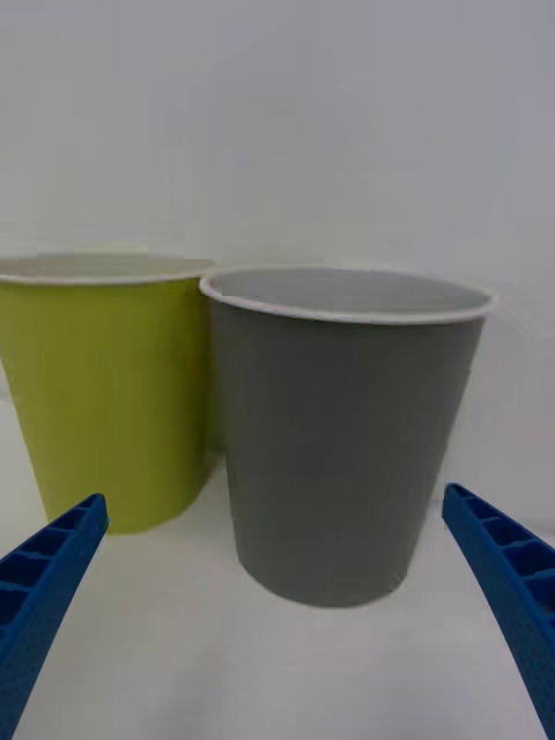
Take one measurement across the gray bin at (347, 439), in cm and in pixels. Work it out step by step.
Physical size ≈ 27.6 cm
Edge pixels: (346, 269), (346, 607)
Apparent size = 607 - 269 = 338 px
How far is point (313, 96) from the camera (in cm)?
37.0
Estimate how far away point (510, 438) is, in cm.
41.9
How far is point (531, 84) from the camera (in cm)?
31.9
